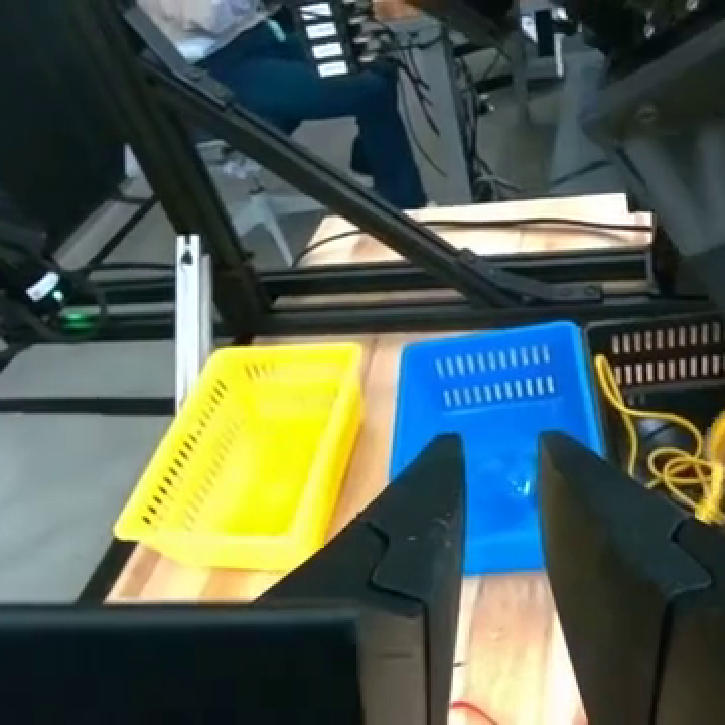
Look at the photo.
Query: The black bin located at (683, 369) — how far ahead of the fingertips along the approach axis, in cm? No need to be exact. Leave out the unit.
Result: 30
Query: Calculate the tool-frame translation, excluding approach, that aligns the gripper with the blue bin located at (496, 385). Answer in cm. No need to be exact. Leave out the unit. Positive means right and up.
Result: +2, -12
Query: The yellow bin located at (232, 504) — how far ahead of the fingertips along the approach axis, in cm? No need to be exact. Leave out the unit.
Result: 28
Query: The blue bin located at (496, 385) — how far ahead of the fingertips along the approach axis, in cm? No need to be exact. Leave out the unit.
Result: 31
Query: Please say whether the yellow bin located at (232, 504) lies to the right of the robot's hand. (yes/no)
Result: no
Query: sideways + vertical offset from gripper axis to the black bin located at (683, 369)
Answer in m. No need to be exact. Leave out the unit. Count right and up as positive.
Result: +0.14, -0.10
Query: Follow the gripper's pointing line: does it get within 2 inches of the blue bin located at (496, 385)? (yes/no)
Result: no
